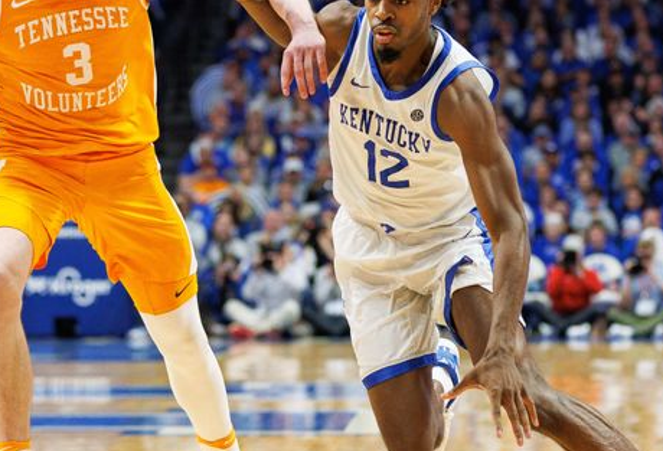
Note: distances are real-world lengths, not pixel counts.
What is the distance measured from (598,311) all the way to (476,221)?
31.7 ft

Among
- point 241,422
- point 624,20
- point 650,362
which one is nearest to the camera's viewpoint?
point 241,422

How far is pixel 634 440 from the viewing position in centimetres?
765

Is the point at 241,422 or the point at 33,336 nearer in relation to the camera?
the point at 241,422

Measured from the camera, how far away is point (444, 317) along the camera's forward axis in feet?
17.3

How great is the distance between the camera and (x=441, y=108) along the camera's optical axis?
15.9 feet

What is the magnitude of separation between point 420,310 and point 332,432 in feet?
8.93

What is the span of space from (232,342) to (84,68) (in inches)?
389

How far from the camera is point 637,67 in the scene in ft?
57.9

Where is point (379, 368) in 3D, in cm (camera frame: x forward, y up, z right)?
(540, -52, 17)

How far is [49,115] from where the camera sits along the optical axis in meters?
5.04

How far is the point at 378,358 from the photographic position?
5411 millimetres

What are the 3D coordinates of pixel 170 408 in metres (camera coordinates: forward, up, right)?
(9.32, -1.15, -1.01)

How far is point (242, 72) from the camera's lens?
59.5 feet

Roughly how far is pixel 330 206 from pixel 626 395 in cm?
623

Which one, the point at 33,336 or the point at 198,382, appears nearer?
the point at 198,382

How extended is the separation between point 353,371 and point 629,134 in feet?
20.7

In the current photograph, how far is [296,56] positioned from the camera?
4.59 meters

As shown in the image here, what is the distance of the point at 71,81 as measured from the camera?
5.02 meters

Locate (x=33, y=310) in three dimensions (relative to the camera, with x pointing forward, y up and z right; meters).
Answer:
(15.13, -0.87, -3.03)

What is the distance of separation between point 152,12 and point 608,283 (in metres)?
7.48

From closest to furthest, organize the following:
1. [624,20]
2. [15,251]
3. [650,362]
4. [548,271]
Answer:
[15,251], [650,362], [548,271], [624,20]

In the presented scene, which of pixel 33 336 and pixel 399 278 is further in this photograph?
pixel 33 336
